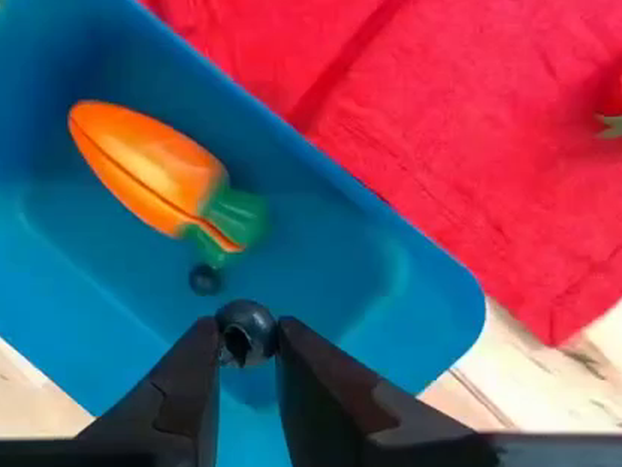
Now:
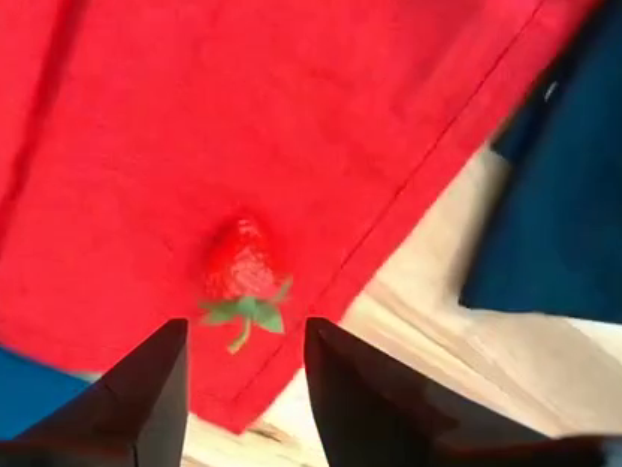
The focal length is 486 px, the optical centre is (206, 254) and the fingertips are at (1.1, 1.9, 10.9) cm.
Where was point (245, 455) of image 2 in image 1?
[549, 393]
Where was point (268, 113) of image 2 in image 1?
out of view
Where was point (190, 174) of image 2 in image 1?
out of view
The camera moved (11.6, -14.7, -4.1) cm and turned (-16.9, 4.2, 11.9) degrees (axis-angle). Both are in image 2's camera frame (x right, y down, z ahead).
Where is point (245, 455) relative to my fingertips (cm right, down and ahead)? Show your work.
Match in image 1: (549, 393)
Lens distortion: small
Corrected for the turn = (549, 393) rotated by (16.9, -4.2, -11.9) degrees = (498, 179)
Disparity in y = 179 - 455 = -276 px
Pixels from centre = 179 - 254 = -75 px
Depth = (focal length * move down - pixels from centre * move ahead) / disparity = (486 * (-14.7) - (-75) * (-4.1)) / (-276) = (-7144.2 - 307.5) / (-276) = -7451.7 / (-276) = 27.0 cm
Right of the camera = (x - centre x) * depth / focal length = (245 - 206) * 27.0 / 486 = 2.2 cm
Down from the camera = (y - centre y) * depth / focal length = (455 - 254) * 27.0 / 486 = 11.2 cm
Offset = (right, down, depth) - fingertips = (2.2, 11.2, 27.0) - (1.1, 1.9, 10.9) = (1.1, 9.3, 16.1) cm
Would closing now pinch that exact spot? no
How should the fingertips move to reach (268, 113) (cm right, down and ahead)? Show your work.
Match in image 1: out of view, so can't triangulate
Depth: about 17.4 cm
Right of the camera = (x - centre x) * depth / focal length = (268 - 206) * 17.4 / 486 = 2.2 cm
Down from the camera = (y - centre y) * depth / focal length = (113 - 254) * 17.4 / 486 = -5.0 cm
Offset = (right, down, depth) - fingertips = (2.2, -5.0, 17.4) - (1.1, 1.9, 10.9) = (1.1, -6.9, 6.5) cm
Would closing now pinch that exact spot? no
